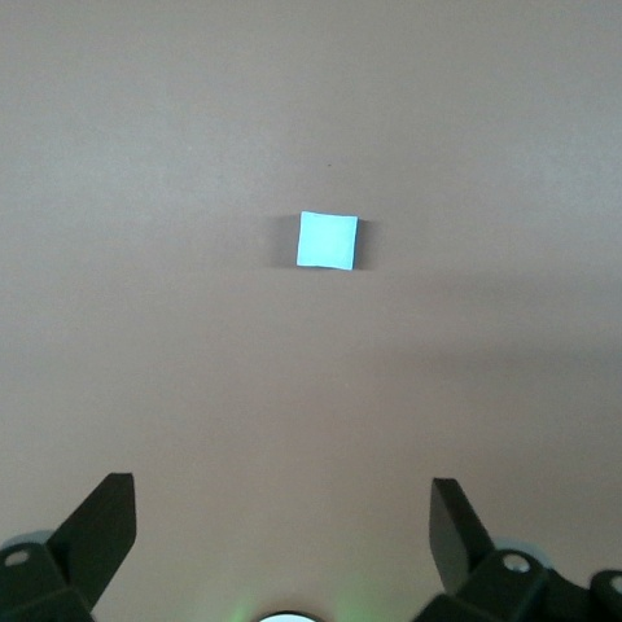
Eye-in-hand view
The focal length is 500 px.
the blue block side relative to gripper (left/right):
Right
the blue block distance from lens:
54.5 cm
